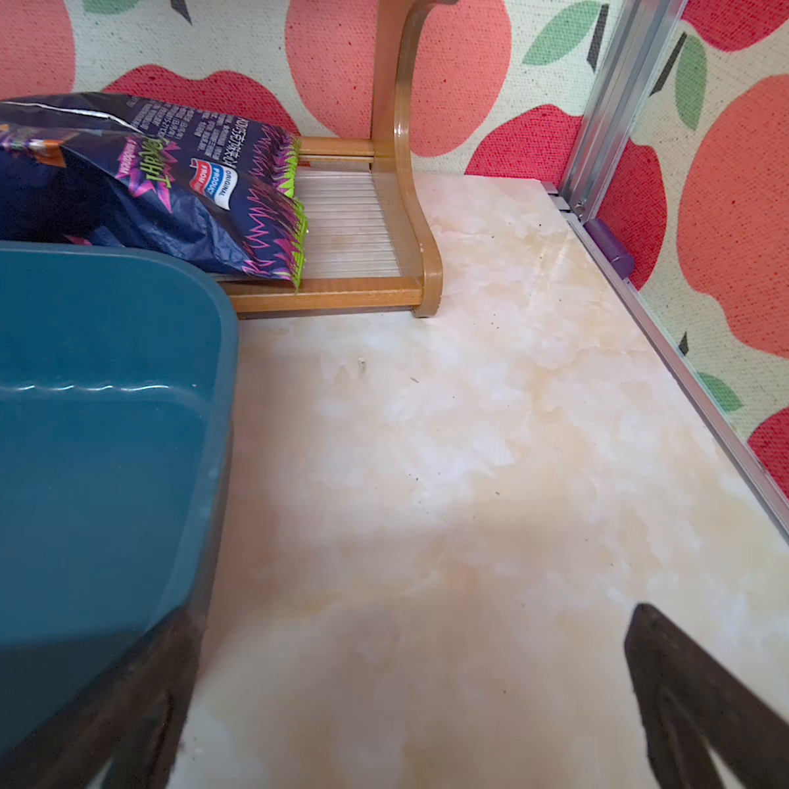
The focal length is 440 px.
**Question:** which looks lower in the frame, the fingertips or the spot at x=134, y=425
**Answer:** The fingertips are lower in the frame.

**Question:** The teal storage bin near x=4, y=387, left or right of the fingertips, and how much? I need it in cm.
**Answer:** About 17.9 centimetres left, I think.

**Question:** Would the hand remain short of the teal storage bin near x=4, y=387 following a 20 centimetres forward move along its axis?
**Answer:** no

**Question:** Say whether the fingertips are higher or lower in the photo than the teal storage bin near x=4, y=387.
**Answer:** The fingertips are lower in the photo.

